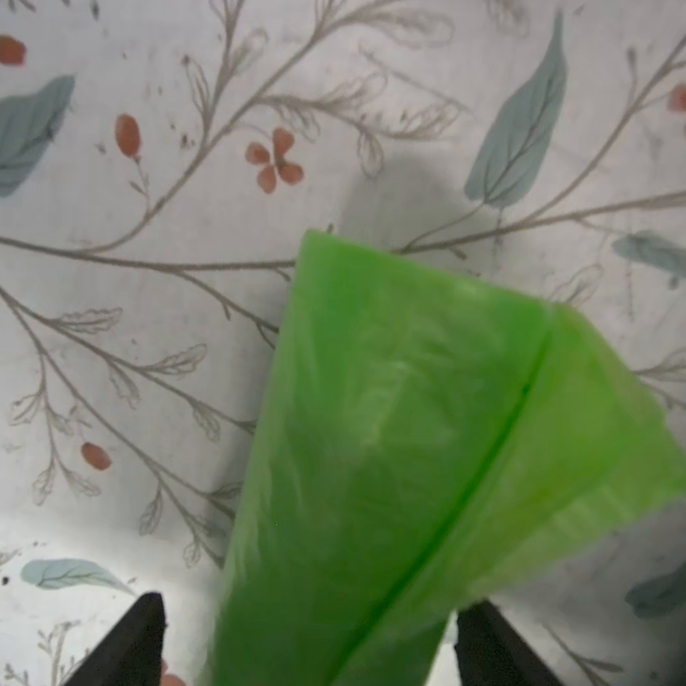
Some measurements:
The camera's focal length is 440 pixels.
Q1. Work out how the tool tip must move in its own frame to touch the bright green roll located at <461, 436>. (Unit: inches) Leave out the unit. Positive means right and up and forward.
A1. 0.8, 2.1, -0.5

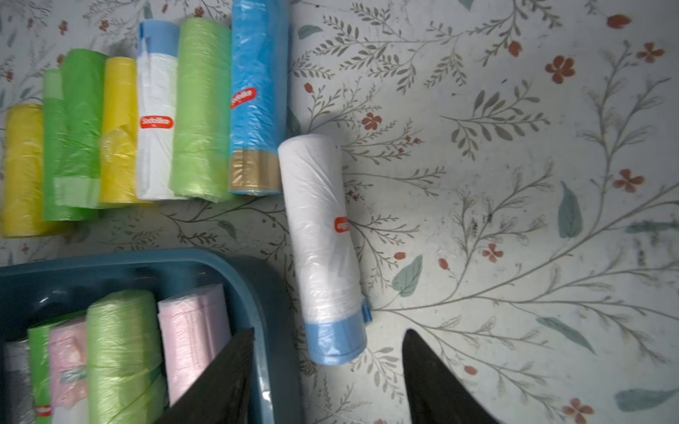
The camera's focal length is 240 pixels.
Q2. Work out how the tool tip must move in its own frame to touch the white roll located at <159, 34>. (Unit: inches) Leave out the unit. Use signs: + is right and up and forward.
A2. -5.8, 4.8, 7.0

